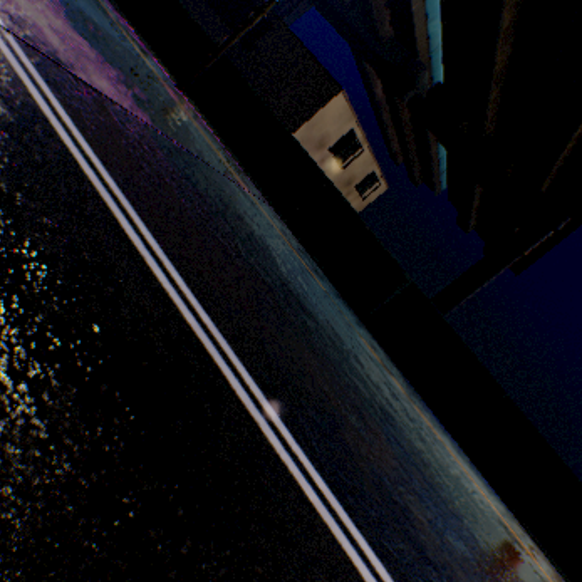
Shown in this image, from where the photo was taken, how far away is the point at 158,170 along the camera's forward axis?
5.83m

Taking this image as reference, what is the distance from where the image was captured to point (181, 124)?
366 inches

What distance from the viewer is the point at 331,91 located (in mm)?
22704

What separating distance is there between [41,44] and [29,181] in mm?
3059

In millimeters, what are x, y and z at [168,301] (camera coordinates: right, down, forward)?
(-821, 57, 3655)

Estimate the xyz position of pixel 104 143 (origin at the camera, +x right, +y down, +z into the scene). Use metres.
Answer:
(-1.69, -1.36, 4.89)

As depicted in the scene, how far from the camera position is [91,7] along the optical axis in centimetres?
999

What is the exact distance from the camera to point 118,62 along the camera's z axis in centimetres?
830

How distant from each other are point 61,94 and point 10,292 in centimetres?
316

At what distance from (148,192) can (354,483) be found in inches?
122

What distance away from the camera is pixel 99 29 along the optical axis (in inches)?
356

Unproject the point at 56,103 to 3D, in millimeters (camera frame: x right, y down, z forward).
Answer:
(-1975, -1598, 4534)

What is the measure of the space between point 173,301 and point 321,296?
5.48 metres

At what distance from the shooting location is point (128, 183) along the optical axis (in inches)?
183

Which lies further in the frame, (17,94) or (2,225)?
(17,94)

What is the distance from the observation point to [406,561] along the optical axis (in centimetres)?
400

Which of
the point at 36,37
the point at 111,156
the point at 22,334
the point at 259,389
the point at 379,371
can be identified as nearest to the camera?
the point at 22,334

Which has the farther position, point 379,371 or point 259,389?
point 379,371

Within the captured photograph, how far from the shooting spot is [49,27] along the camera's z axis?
20.2 ft

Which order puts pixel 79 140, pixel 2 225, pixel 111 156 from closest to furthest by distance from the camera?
pixel 2 225
pixel 79 140
pixel 111 156

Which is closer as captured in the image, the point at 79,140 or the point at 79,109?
the point at 79,140

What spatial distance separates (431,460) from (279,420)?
420 centimetres

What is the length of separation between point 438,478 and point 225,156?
296 inches
